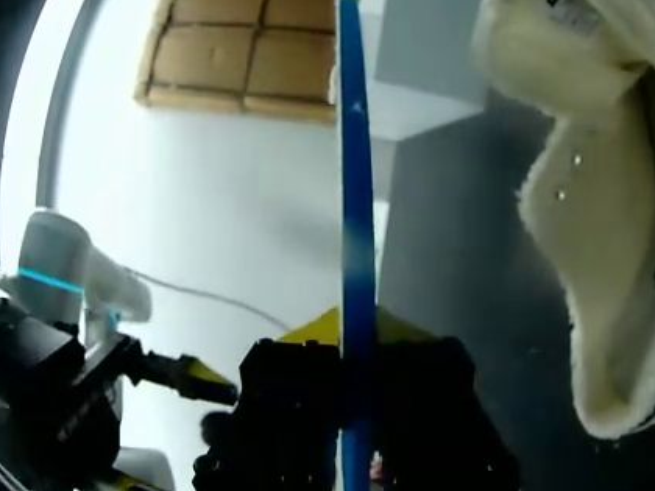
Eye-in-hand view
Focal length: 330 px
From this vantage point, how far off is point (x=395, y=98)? About 36.9 centimetres
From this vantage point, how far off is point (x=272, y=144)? About 147.3 centimetres
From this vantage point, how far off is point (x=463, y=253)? About 37.3 centimetres
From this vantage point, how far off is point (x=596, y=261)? About 11.8 centimetres
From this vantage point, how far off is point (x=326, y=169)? About 150.0 centimetres
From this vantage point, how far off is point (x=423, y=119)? About 44.8 centimetres
